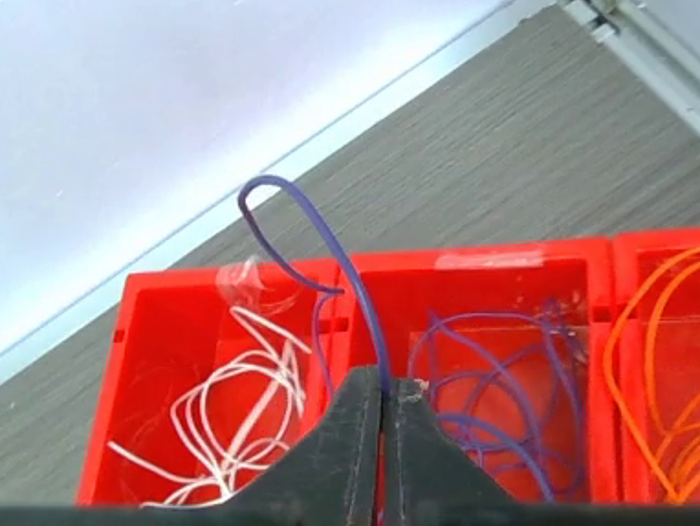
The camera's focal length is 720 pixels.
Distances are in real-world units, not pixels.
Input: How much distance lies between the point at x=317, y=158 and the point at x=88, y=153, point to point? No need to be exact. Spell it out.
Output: fourteen centimetres
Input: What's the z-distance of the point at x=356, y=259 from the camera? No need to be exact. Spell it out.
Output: thirty-three centimetres
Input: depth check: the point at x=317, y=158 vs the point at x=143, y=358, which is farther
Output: the point at x=317, y=158
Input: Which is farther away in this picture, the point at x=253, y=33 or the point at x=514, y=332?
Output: the point at x=253, y=33
